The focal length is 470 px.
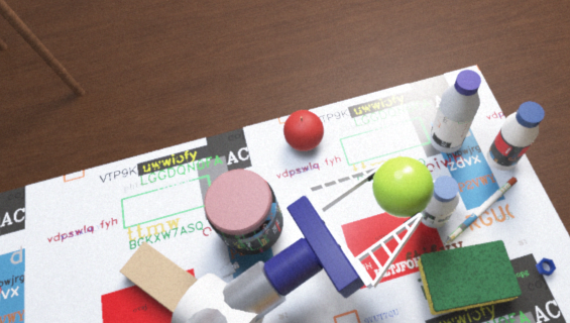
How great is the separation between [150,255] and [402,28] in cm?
122.8

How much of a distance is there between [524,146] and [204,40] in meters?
1.268

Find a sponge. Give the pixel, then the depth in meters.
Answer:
(468, 277), 0.556 meters

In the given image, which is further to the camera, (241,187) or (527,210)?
(527,210)

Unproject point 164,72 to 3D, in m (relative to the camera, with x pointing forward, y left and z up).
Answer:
(1.593, 0.395, 0.297)

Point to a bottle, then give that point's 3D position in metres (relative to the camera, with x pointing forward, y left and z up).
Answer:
(516, 136), at (0.565, -0.290, 0.031)

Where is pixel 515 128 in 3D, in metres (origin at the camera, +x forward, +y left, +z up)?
(0.561, -0.286, 0.041)

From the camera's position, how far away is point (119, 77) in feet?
5.270

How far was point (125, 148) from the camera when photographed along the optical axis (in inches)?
58.33

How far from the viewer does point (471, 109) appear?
567 millimetres

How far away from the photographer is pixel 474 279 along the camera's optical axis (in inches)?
21.83

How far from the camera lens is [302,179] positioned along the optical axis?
0.677 meters

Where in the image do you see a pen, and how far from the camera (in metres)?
(480, 210), 0.614 metres

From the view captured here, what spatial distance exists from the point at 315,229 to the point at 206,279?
0.421 ft

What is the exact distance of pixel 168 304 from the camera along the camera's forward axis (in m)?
0.602

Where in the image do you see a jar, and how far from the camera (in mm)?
(244, 211), 561 mm

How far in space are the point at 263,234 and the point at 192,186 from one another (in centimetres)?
16.5

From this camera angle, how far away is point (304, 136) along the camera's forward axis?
0.653m

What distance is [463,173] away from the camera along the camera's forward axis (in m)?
0.649
